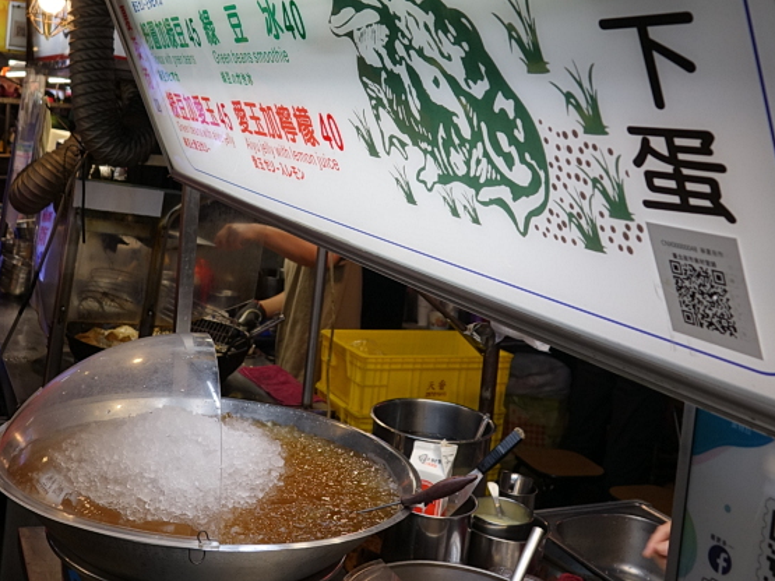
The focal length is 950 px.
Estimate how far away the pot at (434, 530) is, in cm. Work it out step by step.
Opposite edges: (380, 534), (469, 534)
Real size ≈ 17.5 cm
Size in the image = 469 - 380 = 89 px
Depth = focal length * real size / size in the image = 950 * 17.5 / 89 = 186.8 cm
